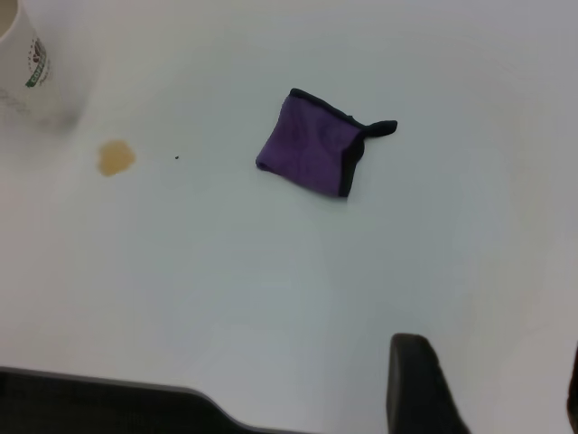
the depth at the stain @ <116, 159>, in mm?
595 millimeters

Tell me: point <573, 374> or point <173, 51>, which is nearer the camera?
Point <573, 374>

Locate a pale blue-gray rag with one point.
This image doesn't seem to have a pale blue-gray rag in it.

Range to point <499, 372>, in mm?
484 millimeters

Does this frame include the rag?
Yes

